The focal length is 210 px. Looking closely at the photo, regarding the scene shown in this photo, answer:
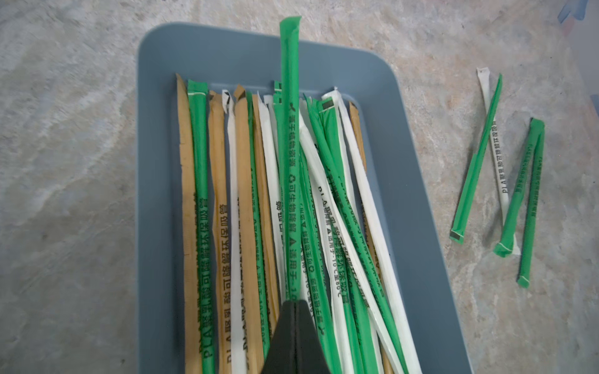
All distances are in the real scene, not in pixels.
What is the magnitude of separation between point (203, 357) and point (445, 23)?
0.446m

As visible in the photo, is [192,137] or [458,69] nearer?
[192,137]

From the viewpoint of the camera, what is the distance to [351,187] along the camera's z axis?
17.2 centimetres

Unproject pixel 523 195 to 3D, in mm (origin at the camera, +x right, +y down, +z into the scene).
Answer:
(267, 6, 246)

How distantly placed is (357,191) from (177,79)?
15.8 centimetres

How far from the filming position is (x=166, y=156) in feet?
0.457

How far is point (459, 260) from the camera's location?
21.1 cm

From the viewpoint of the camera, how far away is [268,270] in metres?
0.141

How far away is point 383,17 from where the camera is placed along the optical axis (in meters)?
0.259

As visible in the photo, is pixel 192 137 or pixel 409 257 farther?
pixel 409 257

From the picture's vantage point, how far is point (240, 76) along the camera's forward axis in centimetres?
16.6

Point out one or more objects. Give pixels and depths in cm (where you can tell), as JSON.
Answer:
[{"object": "storage box", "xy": [155, 161], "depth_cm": 12.2}, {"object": "green straw", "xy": [289, 129]}]

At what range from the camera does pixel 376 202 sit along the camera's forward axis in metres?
0.192

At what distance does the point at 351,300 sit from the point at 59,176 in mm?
207

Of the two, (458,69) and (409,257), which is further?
(458,69)

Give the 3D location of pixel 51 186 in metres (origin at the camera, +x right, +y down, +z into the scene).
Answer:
(-0.147, -0.002, 0.127)

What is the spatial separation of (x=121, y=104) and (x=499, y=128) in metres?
0.418

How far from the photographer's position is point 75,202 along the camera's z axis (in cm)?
12.8
